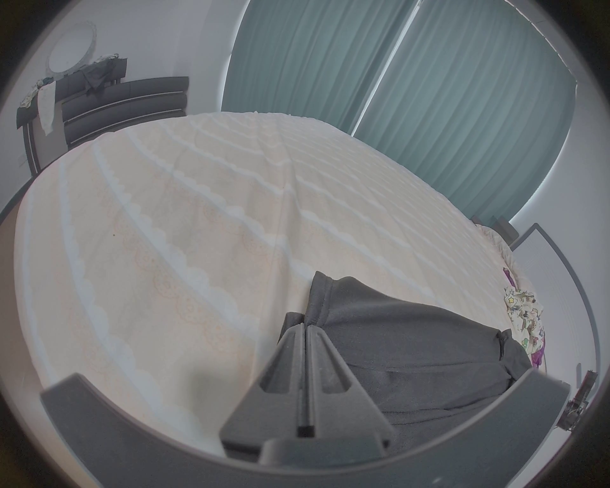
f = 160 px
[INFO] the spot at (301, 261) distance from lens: 15.7 cm
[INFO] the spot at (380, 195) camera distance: 35.7 cm
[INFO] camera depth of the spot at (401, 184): 53.3 cm
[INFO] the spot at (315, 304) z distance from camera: 12.2 cm
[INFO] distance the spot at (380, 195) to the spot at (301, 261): 30.0 cm
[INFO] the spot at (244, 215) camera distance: 16.8 cm
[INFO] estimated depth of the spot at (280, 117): 61.5 cm
